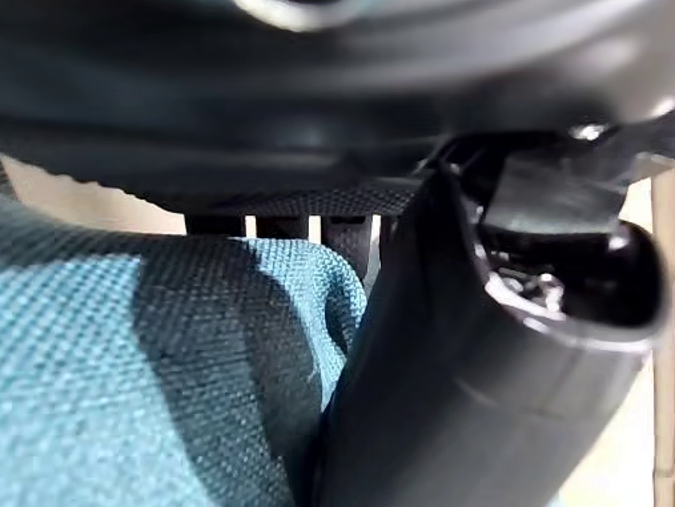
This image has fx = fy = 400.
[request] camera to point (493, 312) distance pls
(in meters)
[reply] 0.060 meters
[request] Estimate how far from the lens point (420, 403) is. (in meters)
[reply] 0.070 meters
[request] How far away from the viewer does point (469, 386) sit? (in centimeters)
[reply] 6.4 centimeters
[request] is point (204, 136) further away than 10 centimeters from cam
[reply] no
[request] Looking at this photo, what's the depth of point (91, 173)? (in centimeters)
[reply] 6.7 centimeters
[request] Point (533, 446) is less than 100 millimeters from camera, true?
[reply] yes
